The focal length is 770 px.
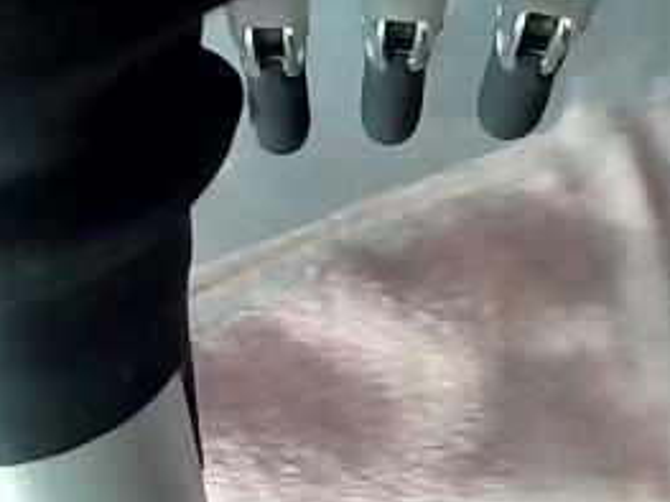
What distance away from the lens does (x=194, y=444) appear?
9.6 cm

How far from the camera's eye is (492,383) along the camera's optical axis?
274mm

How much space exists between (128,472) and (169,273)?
23mm

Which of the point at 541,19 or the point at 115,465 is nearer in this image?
the point at 115,465

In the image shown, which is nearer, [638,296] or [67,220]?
[67,220]

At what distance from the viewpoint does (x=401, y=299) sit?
26.7 cm

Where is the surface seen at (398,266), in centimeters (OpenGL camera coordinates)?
(2.2, -0.6, -26.6)

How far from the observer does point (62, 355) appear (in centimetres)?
6.8

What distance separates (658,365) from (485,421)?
0.07 meters

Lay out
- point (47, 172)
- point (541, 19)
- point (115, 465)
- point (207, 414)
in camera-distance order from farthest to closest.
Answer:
point (207, 414) → point (541, 19) → point (115, 465) → point (47, 172)

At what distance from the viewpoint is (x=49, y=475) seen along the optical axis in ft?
0.25

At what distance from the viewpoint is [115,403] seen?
0.246ft

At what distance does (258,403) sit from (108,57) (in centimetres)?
22.1

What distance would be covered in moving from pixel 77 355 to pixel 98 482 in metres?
0.02

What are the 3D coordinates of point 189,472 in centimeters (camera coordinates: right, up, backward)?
(-1.7, -2.6, -9.0)

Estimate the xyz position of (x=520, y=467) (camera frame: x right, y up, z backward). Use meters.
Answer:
(0.068, -0.080, -0.279)

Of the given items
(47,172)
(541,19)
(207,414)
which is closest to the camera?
(47,172)

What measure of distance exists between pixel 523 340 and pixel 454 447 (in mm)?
46

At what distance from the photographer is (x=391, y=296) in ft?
0.87

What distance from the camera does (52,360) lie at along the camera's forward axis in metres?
0.07

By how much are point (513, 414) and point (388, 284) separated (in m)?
0.07

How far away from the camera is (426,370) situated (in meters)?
0.27

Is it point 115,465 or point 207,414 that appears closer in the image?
point 115,465
